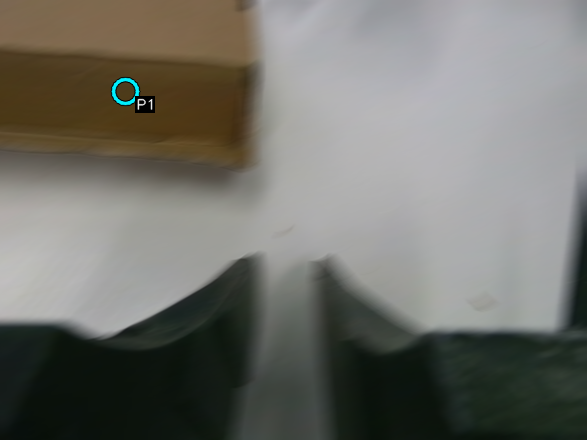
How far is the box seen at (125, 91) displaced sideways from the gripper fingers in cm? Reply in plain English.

6.0 cm to the left to line up with the box seen at (125, 91).

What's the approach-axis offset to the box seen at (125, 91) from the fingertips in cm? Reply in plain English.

4.0 cm forward.

